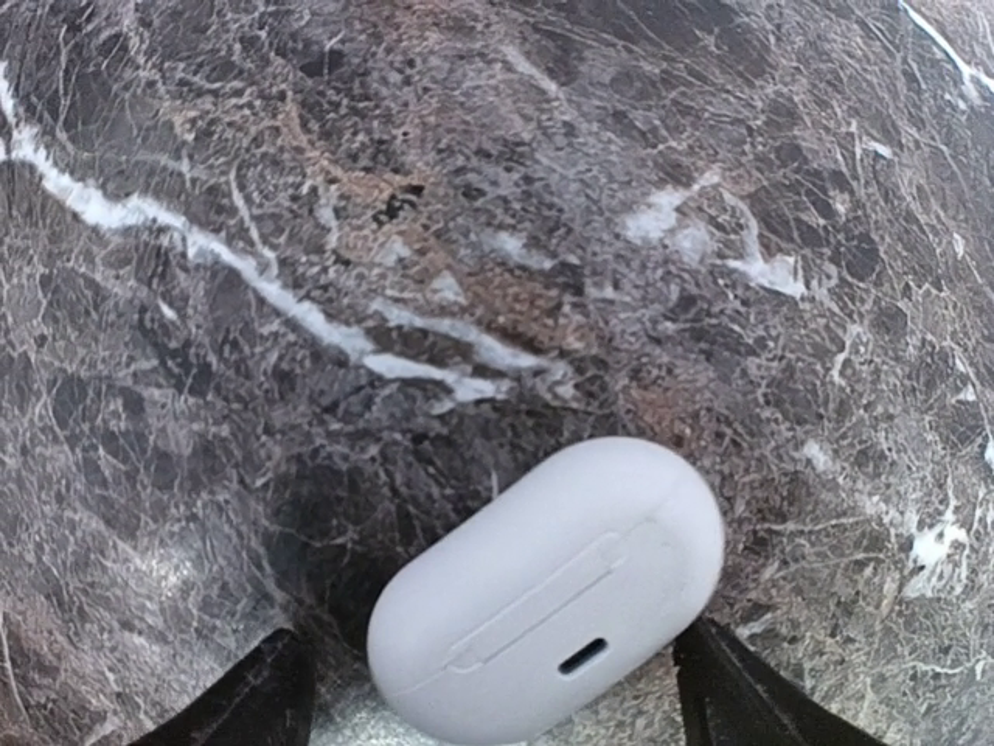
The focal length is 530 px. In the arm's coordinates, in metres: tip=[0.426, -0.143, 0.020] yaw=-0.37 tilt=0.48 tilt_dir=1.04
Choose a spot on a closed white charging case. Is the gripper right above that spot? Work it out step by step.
Closed white charging case: pixel (545, 597)
Spot straight below the gripper: (497, 657)
Gap right in the image ≈ 0.006 m
Gap up in the image ≈ 0.018 m
Image right, in the arm's axes = (cos(yaw), sin(yaw)) = (cos(-0.37), sin(-0.37)) = (0.932, -0.362)
Image up, in the arm's axes = (-sin(yaw), cos(yaw)) = (0.362, 0.932)
Move = gap right × image right + gap up × image up = 0.006 × (0.932, -0.362) + 0.018 × (0.362, 0.932) = (0.012, 0.015) m
Goal = tip + move = (0.426, -0.143) + (0.012, 0.015) = (0.438, -0.128) m
Length of the move = √(0.012² + 0.015²) = 0.019 m
Lined up (within 0.02 m)? 0.019 < 0.02, so yes
